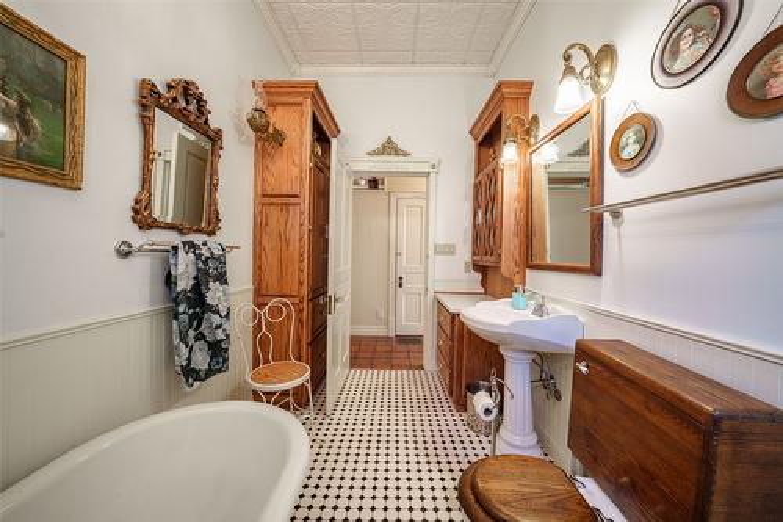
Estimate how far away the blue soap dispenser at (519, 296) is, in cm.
184.0
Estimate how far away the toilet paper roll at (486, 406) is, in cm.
146.0
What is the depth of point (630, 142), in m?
1.17
